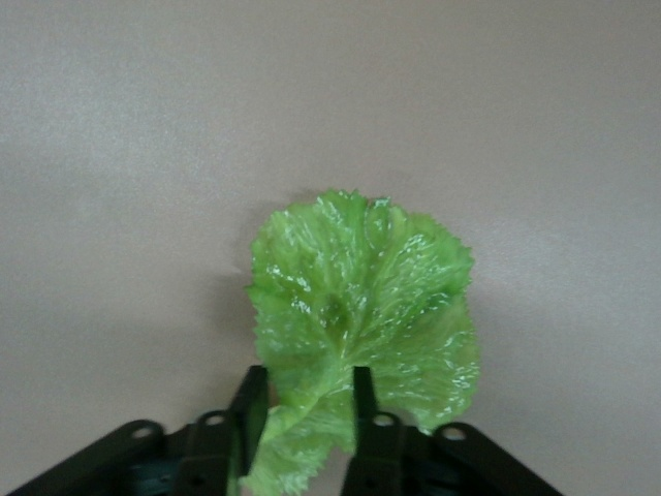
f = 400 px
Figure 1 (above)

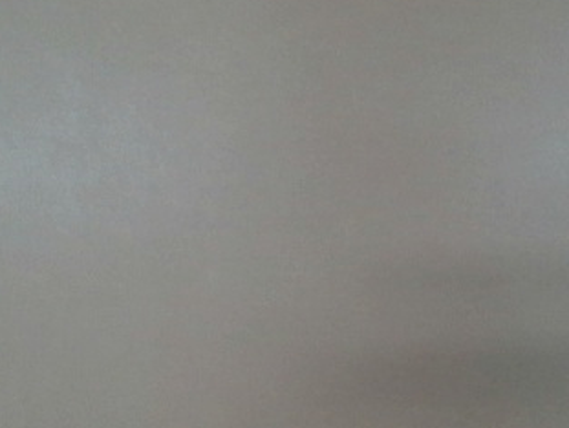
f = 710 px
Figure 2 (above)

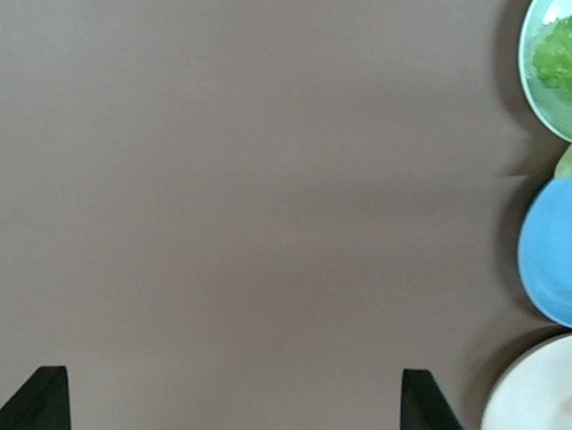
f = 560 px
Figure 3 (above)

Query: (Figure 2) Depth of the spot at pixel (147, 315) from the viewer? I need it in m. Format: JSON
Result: {"answer_m": 0.629}
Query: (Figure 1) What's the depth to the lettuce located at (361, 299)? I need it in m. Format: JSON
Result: {"answer_m": 0.182}
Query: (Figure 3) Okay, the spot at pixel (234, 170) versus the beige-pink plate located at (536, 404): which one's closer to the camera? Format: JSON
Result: {"answer": "spot at pixel (234, 170)"}
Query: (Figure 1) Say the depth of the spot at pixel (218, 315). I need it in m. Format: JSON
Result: {"answer_m": 0.190}
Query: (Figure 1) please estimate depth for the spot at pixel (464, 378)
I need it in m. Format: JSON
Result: {"answer_m": 0.190}
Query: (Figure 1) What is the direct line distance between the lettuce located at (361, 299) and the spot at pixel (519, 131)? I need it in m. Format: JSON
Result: {"answer_m": 0.120}
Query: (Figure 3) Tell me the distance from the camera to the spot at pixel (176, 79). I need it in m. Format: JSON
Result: {"answer_m": 0.518}
